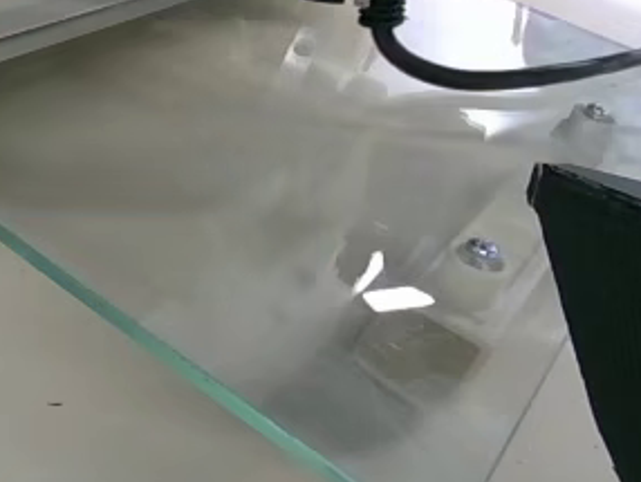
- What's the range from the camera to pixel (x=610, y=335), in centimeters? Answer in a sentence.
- The z-distance from the camera to pixel (x=610, y=335) is 9.1 centimeters.
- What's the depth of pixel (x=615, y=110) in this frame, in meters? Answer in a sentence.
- Pixel (x=615, y=110) sits 0.347 meters from the camera.
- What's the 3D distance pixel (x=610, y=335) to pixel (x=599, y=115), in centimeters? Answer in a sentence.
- Measured in 3D, the distance from pixel (x=610, y=335) to pixel (x=599, y=115) is 26.9 centimeters.
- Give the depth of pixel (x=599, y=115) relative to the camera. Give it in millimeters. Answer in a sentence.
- The range from the camera to pixel (x=599, y=115) is 343 millimeters.
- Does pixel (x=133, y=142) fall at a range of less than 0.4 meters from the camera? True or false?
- True.
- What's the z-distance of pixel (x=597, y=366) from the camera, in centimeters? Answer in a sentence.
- The distance between the lens and pixel (x=597, y=366) is 9.3 centimeters.
